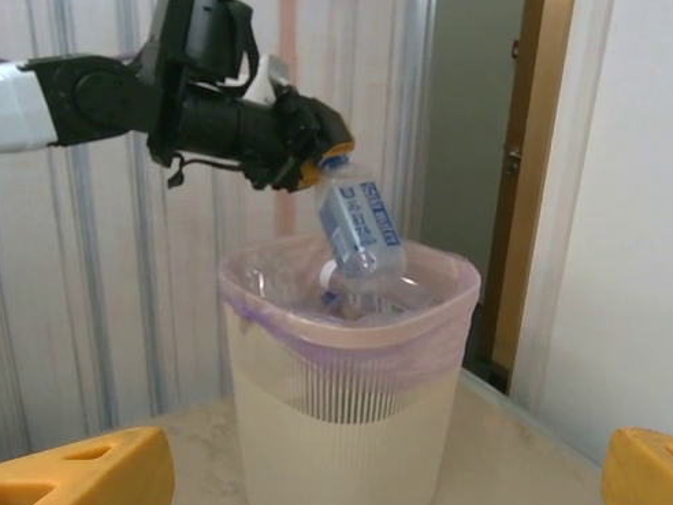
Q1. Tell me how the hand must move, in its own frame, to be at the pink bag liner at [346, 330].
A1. Left by 0.036 m, down by 0.189 m and forward by 0.313 m.

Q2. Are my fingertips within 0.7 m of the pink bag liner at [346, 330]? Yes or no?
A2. Yes.

